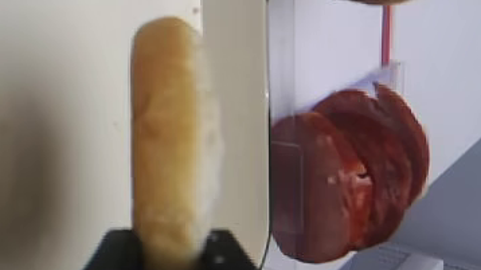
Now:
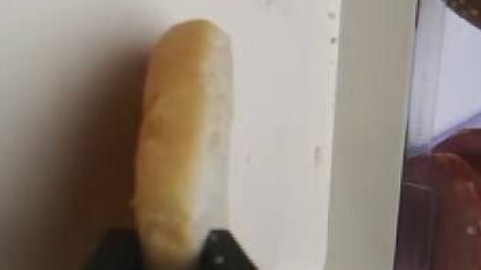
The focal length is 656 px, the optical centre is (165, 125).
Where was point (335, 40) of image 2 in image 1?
[197, 11]
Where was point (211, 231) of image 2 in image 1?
on the gripper
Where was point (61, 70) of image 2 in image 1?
out of view
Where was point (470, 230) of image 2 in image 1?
[331, 180]
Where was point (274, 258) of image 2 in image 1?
hidden
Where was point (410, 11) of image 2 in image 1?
out of view
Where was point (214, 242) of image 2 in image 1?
on the gripper
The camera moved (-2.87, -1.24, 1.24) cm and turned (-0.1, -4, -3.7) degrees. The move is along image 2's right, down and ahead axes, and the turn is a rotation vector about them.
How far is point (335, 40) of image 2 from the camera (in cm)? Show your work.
Match in image 1: (197, 11)
Lens distortion: small
Corrected for the turn = (197, 11) rotated by (0.1, 4, 3.7) degrees = (251, 13)
Disparity in x = 251 − 335 = -84 px
Pixels from centre = 251 − 165 = 86 px
Depth = (focal length × move right − pixels from centre × move ahead) ÷ disparity = (656 × (-2.87) − 86 × 1.24) ÷ (-84) = (-1882.72 − 106.64) ÷ (-84) = -1989.36 ÷ (-84) = 23.7 cm
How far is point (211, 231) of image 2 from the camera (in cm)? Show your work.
Match in image 1: it moves with the camera, so can't triangulate
Depth ≈ 11.4 cm
